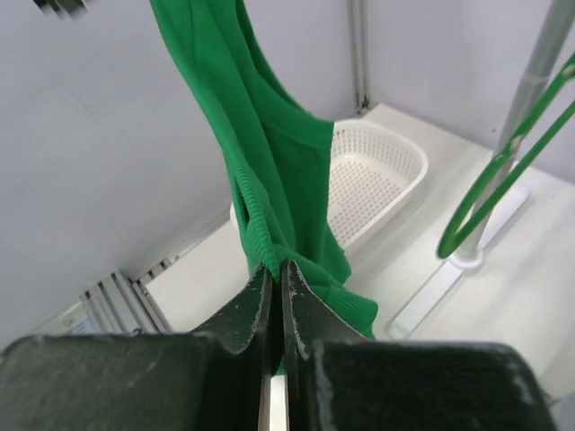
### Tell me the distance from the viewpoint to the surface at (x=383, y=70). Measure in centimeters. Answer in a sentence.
The depth of the surface at (x=383, y=70) is 83.0 cm.

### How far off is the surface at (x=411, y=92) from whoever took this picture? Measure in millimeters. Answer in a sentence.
Looking through the camera, the surface at (x=411, y=92) is about 806 mm away.

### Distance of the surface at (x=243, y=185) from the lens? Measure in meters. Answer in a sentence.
The camera is separated from the surface at (x=243, y=185) by 0.146 m.

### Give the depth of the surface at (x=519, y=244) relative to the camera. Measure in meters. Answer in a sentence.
The surface at (x=519, y=244) is at a depth of 0.589 m.

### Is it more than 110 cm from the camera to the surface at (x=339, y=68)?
No.

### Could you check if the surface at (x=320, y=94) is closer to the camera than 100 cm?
Yes.

